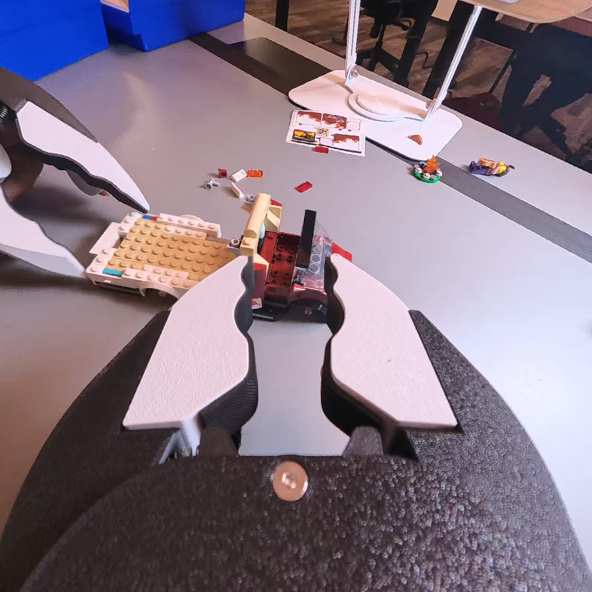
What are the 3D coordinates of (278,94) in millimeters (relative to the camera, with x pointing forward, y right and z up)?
(404, -26, 295)

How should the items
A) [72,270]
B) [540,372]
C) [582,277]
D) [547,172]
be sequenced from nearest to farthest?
1. [72,270]
2. [540,372]
3. [582,277]
4. [547,172]

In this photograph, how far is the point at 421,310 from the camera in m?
0.24

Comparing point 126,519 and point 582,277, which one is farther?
point 582,277

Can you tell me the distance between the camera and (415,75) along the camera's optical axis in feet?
7.71

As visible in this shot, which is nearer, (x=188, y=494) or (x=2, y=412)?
(x=188, y=494)

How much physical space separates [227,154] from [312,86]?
218 mm

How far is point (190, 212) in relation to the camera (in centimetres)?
26.0

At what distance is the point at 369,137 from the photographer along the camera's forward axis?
0.36 m

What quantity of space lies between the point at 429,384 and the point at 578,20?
1.57 meters

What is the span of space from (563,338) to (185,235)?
1.020 ft

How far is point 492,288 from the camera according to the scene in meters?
0.26

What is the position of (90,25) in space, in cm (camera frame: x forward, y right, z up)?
(37.5, -28.7, 37.9)

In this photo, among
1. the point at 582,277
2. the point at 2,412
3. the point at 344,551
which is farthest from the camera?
the point at 582,277

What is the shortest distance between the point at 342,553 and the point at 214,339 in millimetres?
55

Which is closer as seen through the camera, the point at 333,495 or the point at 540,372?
the point at 333,495

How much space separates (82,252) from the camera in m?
0.22

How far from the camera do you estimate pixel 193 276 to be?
199 mm

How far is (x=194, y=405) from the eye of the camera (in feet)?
0.22

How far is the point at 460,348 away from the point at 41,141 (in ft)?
1.06

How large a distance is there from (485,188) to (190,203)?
1.096ft

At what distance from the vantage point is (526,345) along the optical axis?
0.762 feet

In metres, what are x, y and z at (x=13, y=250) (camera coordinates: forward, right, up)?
(0.169, -0.170, 0.028)
